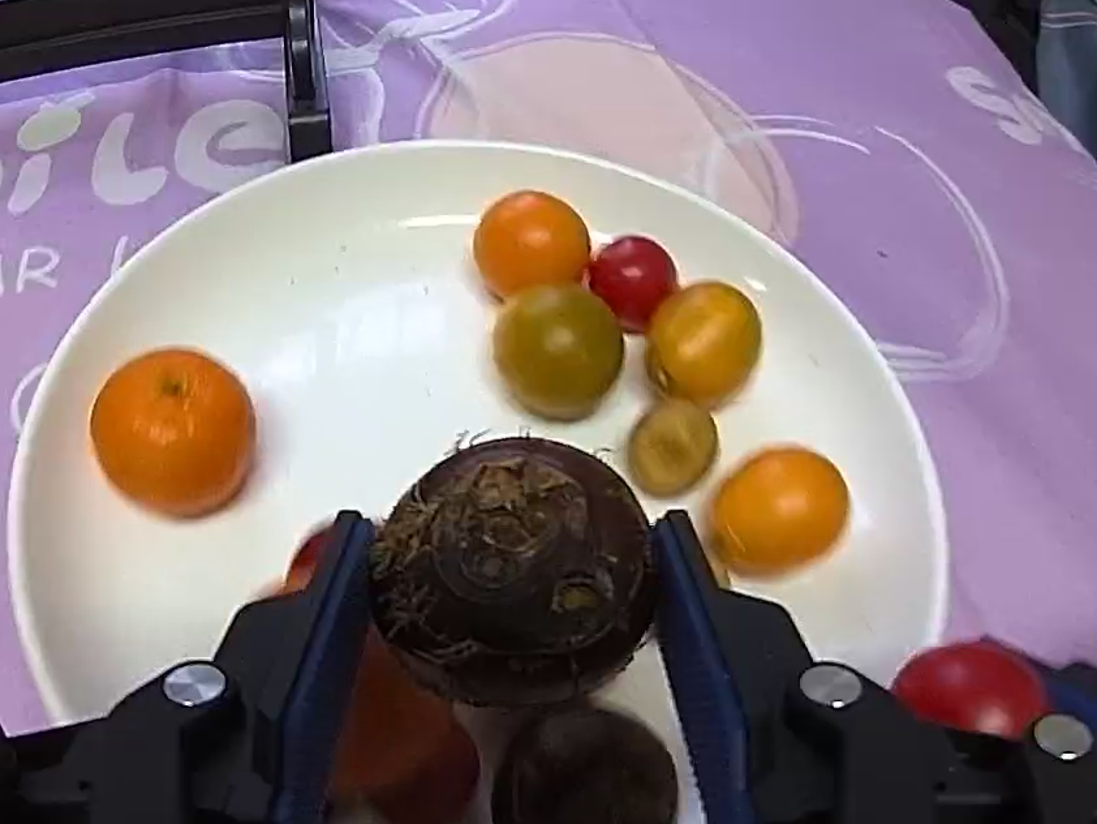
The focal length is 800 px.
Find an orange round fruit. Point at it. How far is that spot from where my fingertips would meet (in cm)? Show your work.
Where the fingertips would meet: pixel (507, 547), depth ≈ 13.1 cm
Orange round fruit: pixel (530, 244), depth ≈ 25.1 cm
Forward = object depth − fingertip depth = 25.1 − 13.1 = 12.0 cm
Right of the fingertips ≈ 0.7 cm
Down from the fingertips ≈ -6.4 cm
Total distance = √(forward² + right² + down²) = √(12.0² + 0.7² + (-6.4)²) = 13.6 cm
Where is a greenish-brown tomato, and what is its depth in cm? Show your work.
Position in the image: (558, 347)
Edge pixels: (491, 353), (624, 353)
Size in pixels = 624 − 491 = 133 px
Actual size ≈ 3.8 cm
Distance = focal length × actual size ÷ size in pixels = 800 × 3.8 ÷ 133 = 22.9 cm
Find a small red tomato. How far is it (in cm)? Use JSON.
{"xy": [632, 278], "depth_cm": 25.3}
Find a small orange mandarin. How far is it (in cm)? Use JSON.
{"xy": [171, 428], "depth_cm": 18.7}
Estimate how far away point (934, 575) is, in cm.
18.5
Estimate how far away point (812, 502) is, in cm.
19.7
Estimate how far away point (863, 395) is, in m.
0.235
